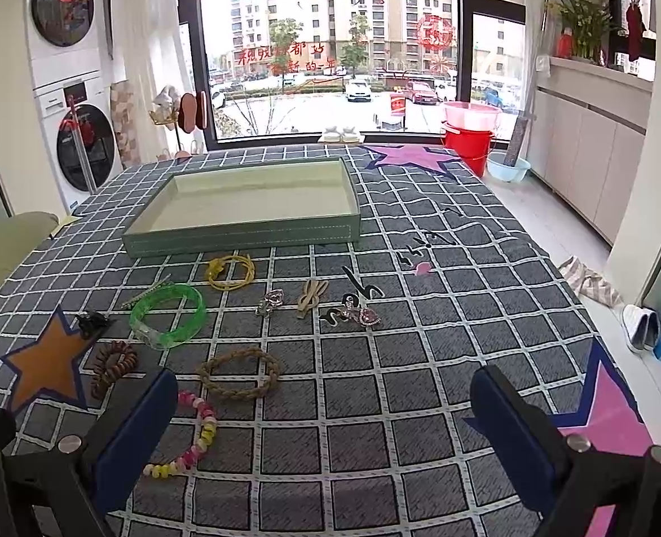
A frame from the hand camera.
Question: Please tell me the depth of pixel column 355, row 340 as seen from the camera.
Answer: 27.4 cm

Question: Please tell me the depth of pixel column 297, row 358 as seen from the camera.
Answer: 26.0 cm

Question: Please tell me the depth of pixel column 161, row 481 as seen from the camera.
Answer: 17.3 cm

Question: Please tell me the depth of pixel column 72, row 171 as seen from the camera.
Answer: 137.9 cm

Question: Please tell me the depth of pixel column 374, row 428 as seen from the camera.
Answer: 21.0 cm

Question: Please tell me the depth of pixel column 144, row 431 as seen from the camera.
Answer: 7.7 cm

